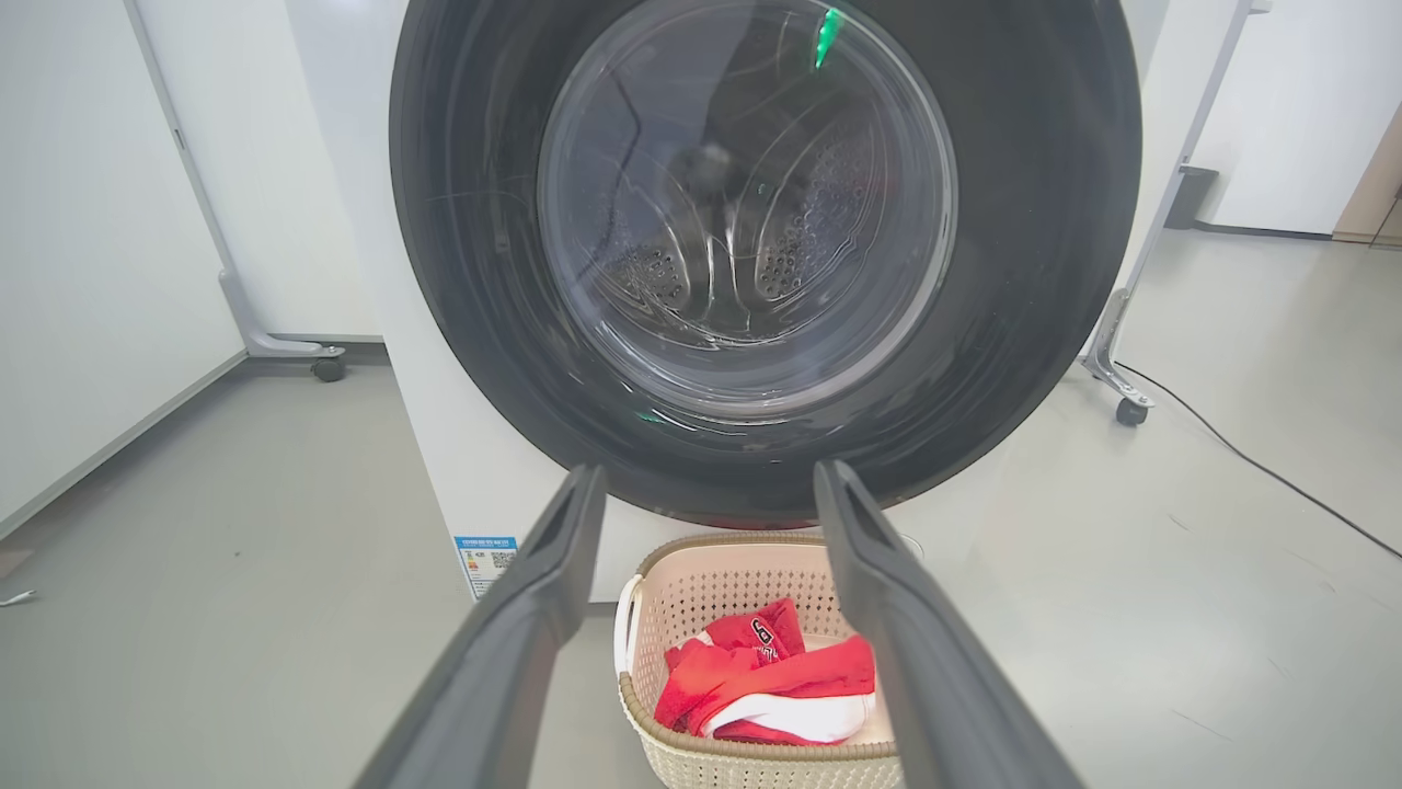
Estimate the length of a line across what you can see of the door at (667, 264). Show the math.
True size ≈ 45.3 cm
Edge pixels: (411, 264), (1118, 264)
Apparent size = 1118 − 411 = 707 px
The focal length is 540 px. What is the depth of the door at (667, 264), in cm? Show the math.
Distance from the camera = focal length × true size ÷ apparent size = 540 × 45.3 ÷ 707 = 34.6 cm
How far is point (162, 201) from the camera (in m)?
0.862
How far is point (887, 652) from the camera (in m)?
0.069
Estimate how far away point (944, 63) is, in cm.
32.5
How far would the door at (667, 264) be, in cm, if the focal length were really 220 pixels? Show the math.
Distance from the camera = focal length × true size ÷ apparent size = 220 × 45.3 ÷ 707 = 14.1 cm
